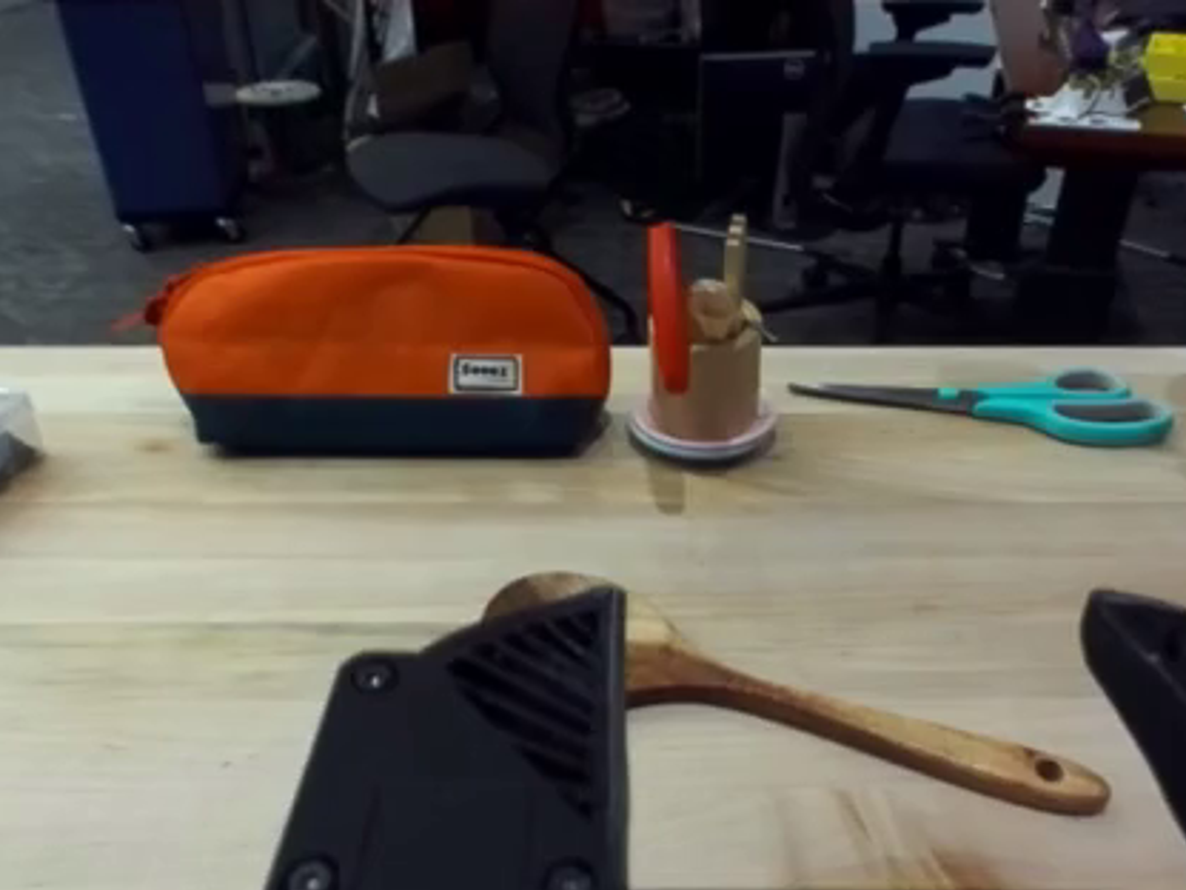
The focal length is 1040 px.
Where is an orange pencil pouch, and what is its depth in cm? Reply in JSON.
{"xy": [392, 352], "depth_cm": 53.3}
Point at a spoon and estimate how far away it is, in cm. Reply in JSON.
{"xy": [1007, 771], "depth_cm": 36.7}
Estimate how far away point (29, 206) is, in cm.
360.0
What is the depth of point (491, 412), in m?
0.544
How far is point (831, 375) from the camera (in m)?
0.639
